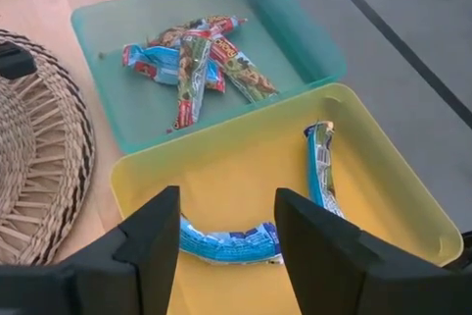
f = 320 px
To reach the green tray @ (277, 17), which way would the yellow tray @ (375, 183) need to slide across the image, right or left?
left
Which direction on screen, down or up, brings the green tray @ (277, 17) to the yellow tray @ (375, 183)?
down
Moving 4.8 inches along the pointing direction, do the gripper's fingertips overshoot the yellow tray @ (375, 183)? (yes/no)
no
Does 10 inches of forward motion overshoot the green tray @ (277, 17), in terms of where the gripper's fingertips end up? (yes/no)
no
